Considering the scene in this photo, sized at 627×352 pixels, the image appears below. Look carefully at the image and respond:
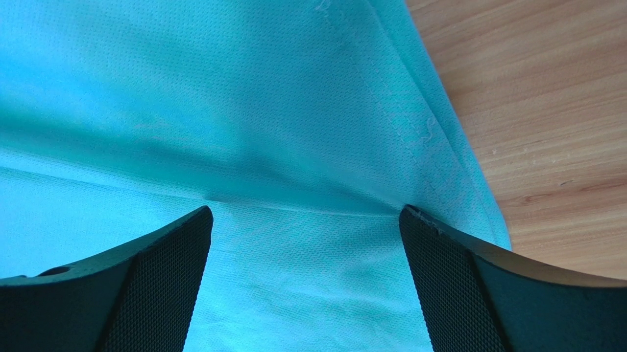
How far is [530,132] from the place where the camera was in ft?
0.423

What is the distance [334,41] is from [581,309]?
10.8cm

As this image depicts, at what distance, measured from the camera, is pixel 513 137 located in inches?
5.15

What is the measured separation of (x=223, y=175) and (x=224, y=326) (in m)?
0.110

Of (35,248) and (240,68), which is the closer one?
(240,68)

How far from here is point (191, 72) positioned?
0.132 m

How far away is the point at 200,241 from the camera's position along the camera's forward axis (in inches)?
5.24

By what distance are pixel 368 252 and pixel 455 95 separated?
86mm

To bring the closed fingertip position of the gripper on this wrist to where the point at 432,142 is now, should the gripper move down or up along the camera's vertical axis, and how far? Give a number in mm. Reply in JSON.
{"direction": "up", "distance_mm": 31}

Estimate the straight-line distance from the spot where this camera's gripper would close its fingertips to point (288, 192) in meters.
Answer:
0.014

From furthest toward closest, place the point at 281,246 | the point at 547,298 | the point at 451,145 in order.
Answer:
1. the point at 281,246
2. the point at 451,145
3. the point at 547,298

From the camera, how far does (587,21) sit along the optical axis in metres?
0.111

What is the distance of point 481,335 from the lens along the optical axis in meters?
0.082

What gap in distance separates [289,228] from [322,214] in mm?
19

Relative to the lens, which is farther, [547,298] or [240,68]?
[240,68]

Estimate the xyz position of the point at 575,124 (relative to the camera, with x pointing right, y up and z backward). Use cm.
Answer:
(10.7, 2.0, -12.6)

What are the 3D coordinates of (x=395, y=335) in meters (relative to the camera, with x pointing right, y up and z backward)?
(0.050, -0.095, -0.186)

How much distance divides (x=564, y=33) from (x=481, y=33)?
0.028 meters

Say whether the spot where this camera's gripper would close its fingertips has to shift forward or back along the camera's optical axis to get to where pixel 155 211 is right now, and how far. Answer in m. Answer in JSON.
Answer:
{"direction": "forward", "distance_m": 0.021}

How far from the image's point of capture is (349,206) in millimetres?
153

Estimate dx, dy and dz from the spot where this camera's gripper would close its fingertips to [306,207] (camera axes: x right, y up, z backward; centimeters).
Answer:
(-0.1, 0.1, -0.7)

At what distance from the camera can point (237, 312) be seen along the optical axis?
0.641 feet

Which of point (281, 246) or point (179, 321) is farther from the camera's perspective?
point (281, 246)

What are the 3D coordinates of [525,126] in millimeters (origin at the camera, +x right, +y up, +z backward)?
(89, 20, -128)

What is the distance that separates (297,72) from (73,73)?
0.100 m

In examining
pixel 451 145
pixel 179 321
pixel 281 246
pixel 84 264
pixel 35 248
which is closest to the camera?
pixel 84 264

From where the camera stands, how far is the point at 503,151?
0.134 meters
